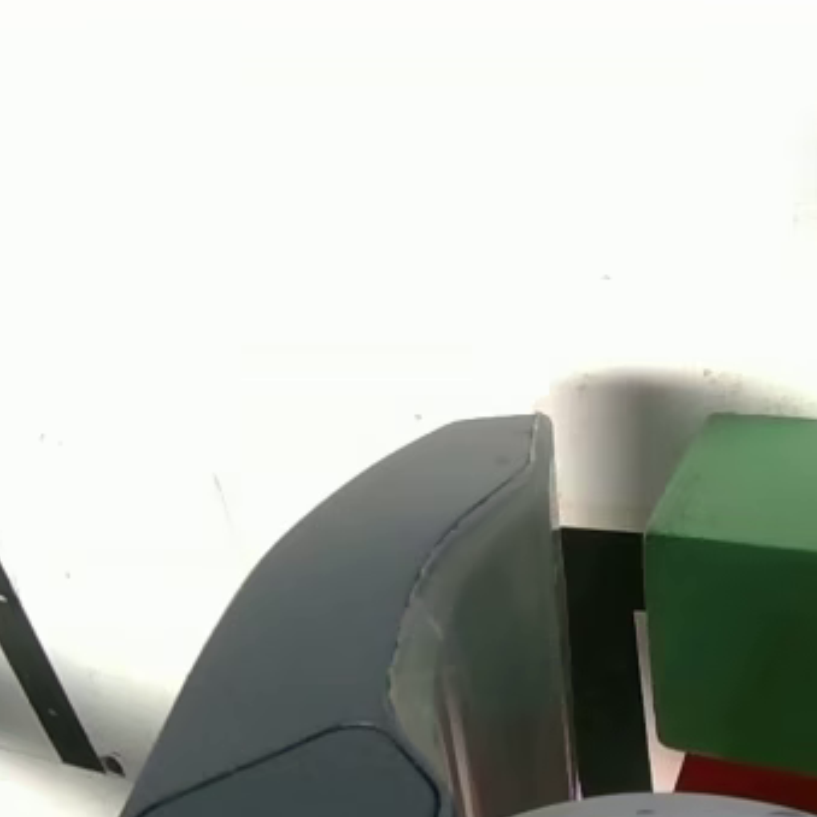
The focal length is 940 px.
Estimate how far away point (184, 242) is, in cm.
18.5
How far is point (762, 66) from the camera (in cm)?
13.1
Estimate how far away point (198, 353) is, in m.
0.198
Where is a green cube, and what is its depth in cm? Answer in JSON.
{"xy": [798, 536], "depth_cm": 12.6}
